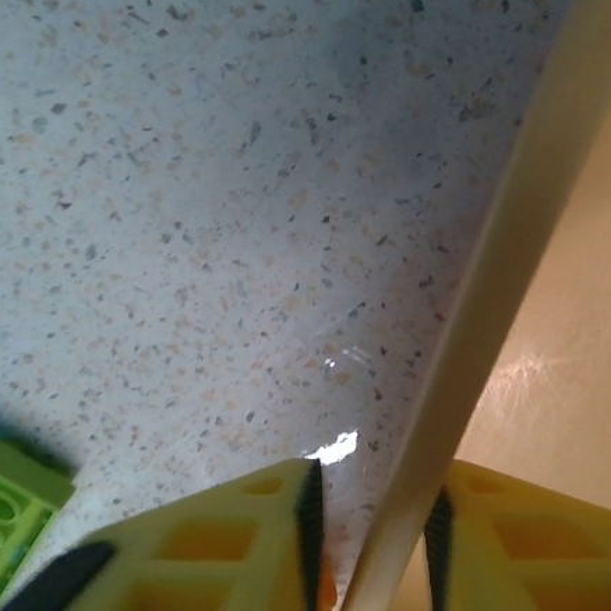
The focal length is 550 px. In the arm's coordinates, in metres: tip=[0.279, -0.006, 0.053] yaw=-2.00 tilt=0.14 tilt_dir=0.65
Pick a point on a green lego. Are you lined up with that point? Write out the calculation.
Green lego: pixel (2, 498)
Going straight down, the gripper lands at: (372, 484)
Gap right in the image ≈ -0.113 m
Gap up in the image ≈ -0.051 m
Image right, in the arm's axes = (cos(yaw), sin(yaw)) = (cos(-2.00), sin(-2.00)) = (-0.416, -0.909)
Image up, in the arm's axes = (-sin(yaw), cos(yaw)) = (0.909, -0.416)
Move = gap right × image right + gap up × image up = -0.113 × (-0.416, -0.909) + (-0.051) × (0.909, -0.416) = (0.001, 0.124) m
New position = tip + move = (0.279, -0.006) + (0.001, 0.124) = (0.280, 0.118) m
Length of the move = √(0.001² + 0.124²) = 0.124 m
Lined up (within 0.02 m)? 0.124 ≥ 0.02, so no
